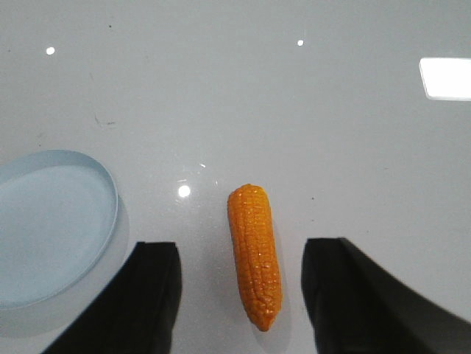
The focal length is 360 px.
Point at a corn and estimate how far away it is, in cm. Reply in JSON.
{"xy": [255, 253], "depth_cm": 32.9}
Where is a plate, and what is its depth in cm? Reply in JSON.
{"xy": [51, 225], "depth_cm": 40.3}
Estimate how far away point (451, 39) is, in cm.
52.8
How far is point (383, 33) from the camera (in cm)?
54.4
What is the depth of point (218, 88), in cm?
50.3
